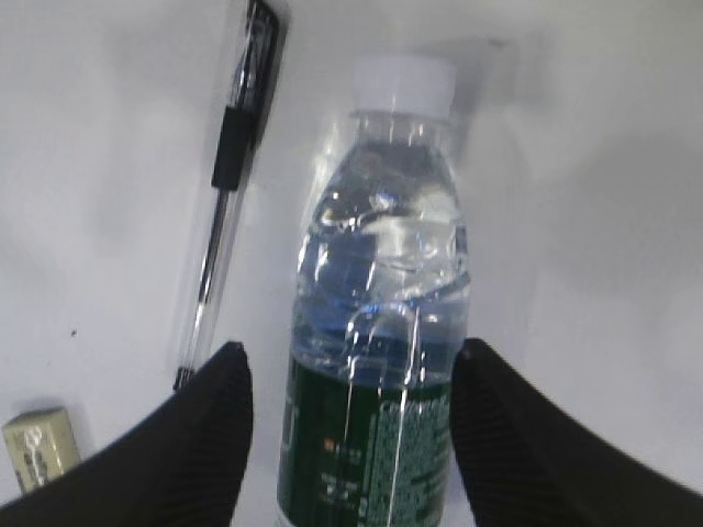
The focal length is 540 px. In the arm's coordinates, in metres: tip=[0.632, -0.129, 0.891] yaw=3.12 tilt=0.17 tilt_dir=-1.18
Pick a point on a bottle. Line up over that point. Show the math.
Bottle: pixel (381, 301)
Going straight down, the gripper lands at: (354, 293)
Error right in the picture ≈ 0.008 m
Error up in the picture ≈ -0.002 m
Picture right, in the arm's axes = (cos(yaw), sin(yaw)) = (cos(3.12), sin(3.12)) = (-1.000, 0.022)
Picture up, in the arm's axes = (-sin(yaw), cos(yaw)) = (-0.022, -1.000)
Move = error right × picture right + error up × picture up = 0.008 × (-1.000, 0.022) + (-0.002) × (-0.022, -1.000) = (-0.008, 0.002) m
Target = tip + move = (0.632, -0.129) + (-0.008, 0.002) = (0.624, -0.127) m
Length of the move = √((-0.008)² + 0.002²) = 0.008 m
Lined up before moving (within 0.02 m)? 0.008 < 0.02, so yes
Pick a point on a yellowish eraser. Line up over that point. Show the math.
Yellowish eraser: pixel (40, 441)
Going straight down, the gripper lands at: (354, 293)
Error right in the picture ≈ -0.128 m
Error up in the picture ≈ -0.080 m
Picture right, in the arm's axes = (cos(yaw), sin(yaw)) = (cos(3.12), sin(3.12)) = (-1.000, 0.022)
Picture up, in the arm's axes = (-sin(yaw), cos(yaw)) = (-0.022, -1.000)
Move = error right × picture right + error up × picture up = -0.128 × (-1.000, 0.022) + (-0.080) × (-0.022, -1.000) = (0.130, 0.077) m
Target = tip + move = (0.632, -0.129) + (0.130, 0.077) = (0.762, -0.052) m
Length of the move = √(0.130² + 0.077²) = 0.151 m
Lined up before moving (within 0.02 m)? 0.151 ≥ 0.02, so no
